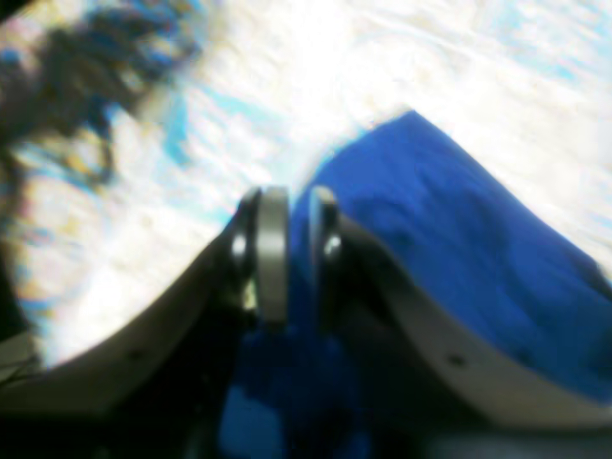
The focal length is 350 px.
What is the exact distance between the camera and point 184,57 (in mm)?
233

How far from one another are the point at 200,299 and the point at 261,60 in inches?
8.22

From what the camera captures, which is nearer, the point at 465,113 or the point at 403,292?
the point at 403,292

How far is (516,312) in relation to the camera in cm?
21.2

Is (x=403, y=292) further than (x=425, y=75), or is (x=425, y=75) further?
(x=425, y=75)

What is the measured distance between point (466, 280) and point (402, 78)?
139 millimetres

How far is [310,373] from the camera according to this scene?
21.3cm

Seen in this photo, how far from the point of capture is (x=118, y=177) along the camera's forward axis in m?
0.223

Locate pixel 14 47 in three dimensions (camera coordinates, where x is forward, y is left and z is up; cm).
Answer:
(22.8, 19.9, 12.4)

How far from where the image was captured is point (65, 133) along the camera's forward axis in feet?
0.736

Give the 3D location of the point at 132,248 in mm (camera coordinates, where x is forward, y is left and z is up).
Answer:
(219, 111, -12)

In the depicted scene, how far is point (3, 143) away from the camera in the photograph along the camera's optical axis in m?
0.222

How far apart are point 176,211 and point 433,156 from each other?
0.170 metres

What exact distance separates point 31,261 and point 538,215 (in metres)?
0.327

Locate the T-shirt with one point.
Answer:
(458,268)

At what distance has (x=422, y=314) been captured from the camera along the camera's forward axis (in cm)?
6.7

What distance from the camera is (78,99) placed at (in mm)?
227
